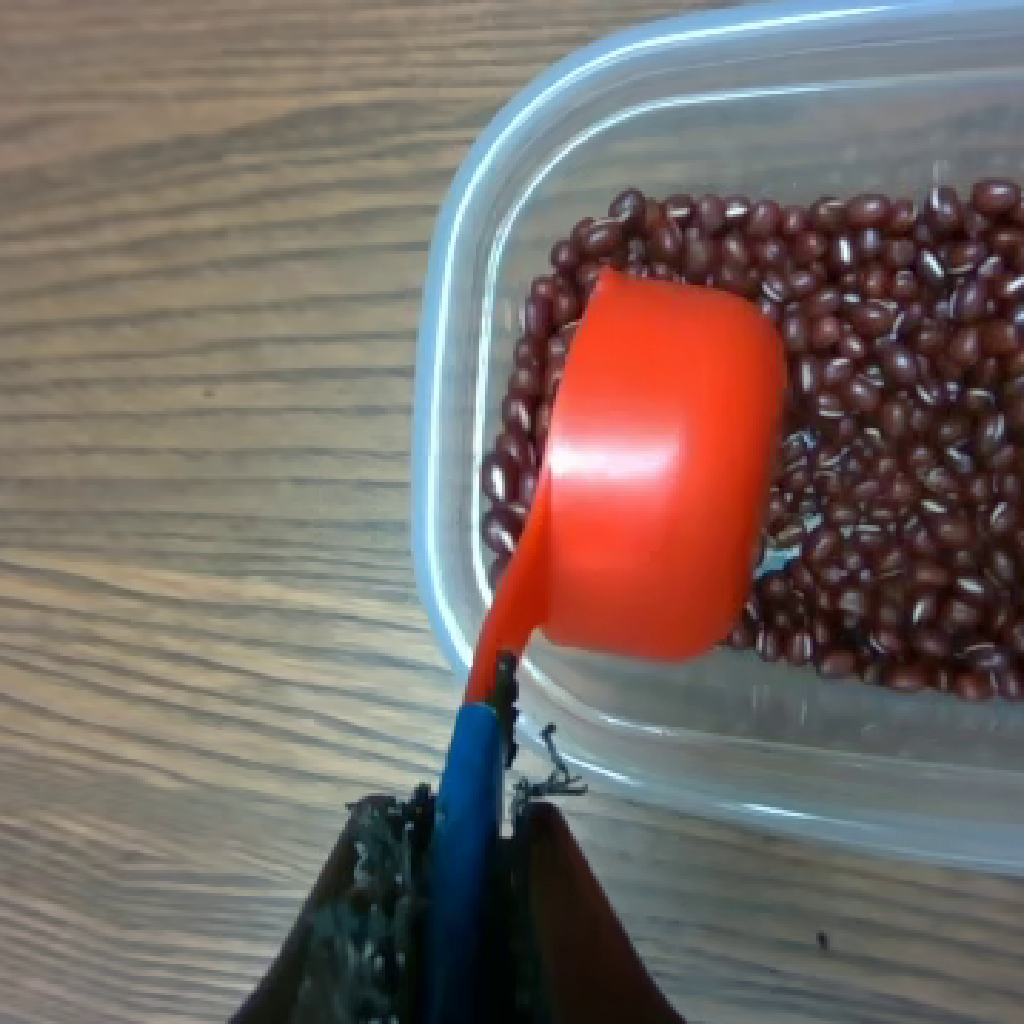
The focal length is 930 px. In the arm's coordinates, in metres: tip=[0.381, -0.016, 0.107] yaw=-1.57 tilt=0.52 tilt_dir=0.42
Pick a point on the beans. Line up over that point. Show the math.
Beans: at (1011, 429)
Going straight down, the gripper lands at: (608, 687)
Offset right in the picture ≈ 0.074 m
Offset up in the picture ≈ 0.052 m
Picture right, in the arm's axes = (cos(yaw), sin(yaw)) = (cos(-1.57), sin(-1.57)) = (0.001, -1.000)
Picture up, in the arm's axes = (-sin(yaw), cos(yaw)) = (1.000, 0.001)
Move = offset right * picture right + offset up * picture up = 0.074 * (0.001, -1.000) + 0.052 * (1.000, 0.001) = (0.052, -0.074) m
New position = tip + move = (0.381, -0.016) + (0.052, -0.074) = (0.433, -0.090) m
Distance to move = sqrt(0.052^2 + (-0.074)^2) = 0.090 m
Lined up to begin with (within 0.02 m)? 0.090 >= 0.02, so no
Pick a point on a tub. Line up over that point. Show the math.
Tub: at (446, 429)
Going straight down, the gripper lands at: (608, 687)
Offset right in the picture ≈ -0.016 m
Offset up in the picture ≈ 0.049 m
Picture right, in the arm's axes = (cos(yaw), sin(yaw)) = (cos(-1.57), sin(-1.57)) = (0.001, -1.000)
Picture up, in the arm's axes = (-sin(yaw), cos(yaw)) = (1.000, 0.001)
Move = offset right * picture right + offset up * picture up = -0.016 * (0.001, -1.000) + 0.049 * (1.000, 0.001) = (0.049, 0.016) m
New position = tip + move = (0.381, -0.016) + (0.049, 0.016) = (0.430, 0.000) m
Distance to move = sqrt(0.049^2 + 0.016^2) = 0.052 m
Lined up to begin with (within 0.02 m)? 0.052 >= 0.02, so no
